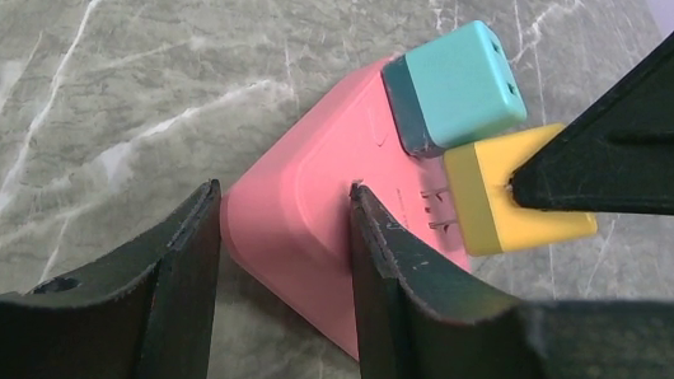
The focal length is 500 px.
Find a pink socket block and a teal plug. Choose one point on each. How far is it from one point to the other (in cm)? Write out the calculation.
Pink socket block: at (284, 214), depth: about 13.1 cm
Teal plug: at (454, 94), depth: about 18.9 cm
Gap in the image plane: about 7.2 cm
Depth gap = 18.9 - 13.1 = 5.8 cm
Total distance = sqrt(gap in the image plane^2 + depth gap^2) = sqrt(7.2^2 + 5.8^2) = 9.2 cm
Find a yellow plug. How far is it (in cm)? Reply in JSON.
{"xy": [496, 227], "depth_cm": 17.5}
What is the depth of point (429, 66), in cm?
19.6
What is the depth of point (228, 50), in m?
0.218
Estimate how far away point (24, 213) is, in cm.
14.9
